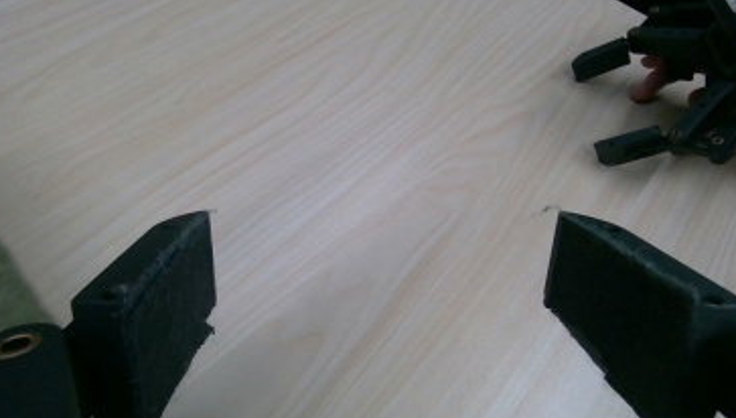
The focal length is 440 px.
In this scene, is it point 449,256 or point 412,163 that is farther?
point 412,163

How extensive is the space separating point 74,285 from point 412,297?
0.184m

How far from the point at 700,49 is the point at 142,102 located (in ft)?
1.265

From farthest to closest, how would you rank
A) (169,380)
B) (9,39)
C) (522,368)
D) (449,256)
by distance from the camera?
(9,39), (449,256), (522,368), (169,380)

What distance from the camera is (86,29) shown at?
1.054ft

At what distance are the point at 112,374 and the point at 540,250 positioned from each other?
267 mm

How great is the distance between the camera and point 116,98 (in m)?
0.292

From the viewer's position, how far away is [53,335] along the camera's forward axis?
0.194ft

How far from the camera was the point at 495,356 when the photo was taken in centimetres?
24.5

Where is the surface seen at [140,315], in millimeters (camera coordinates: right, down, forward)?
(-34, 16, 64)

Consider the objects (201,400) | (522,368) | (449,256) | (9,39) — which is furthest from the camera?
(9,39)

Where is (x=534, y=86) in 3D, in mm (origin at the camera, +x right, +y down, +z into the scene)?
(136, -101, 370)

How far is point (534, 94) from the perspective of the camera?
36.4 centimetres

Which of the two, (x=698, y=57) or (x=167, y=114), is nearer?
(x=167, y=114)

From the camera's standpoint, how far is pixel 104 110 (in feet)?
0.936

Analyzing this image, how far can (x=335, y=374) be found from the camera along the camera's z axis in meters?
0.225

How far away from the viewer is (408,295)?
0.254 meters

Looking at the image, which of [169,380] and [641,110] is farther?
[641,110]

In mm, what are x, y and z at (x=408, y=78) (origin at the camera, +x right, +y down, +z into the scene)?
(31, -103, 350)

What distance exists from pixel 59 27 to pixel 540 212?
37.6 centimetres

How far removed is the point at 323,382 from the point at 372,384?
25mm

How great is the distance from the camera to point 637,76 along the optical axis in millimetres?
399

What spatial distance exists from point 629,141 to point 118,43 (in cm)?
37.5
